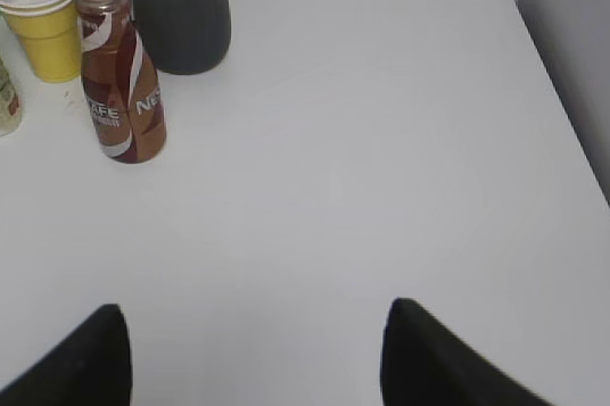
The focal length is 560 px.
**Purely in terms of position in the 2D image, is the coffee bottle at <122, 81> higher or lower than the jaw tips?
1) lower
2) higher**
2)

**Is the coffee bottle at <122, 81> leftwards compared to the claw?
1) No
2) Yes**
2)

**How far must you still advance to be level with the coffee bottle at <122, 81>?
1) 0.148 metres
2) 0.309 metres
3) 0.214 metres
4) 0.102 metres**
2)

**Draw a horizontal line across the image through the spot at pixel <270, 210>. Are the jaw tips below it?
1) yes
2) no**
1)

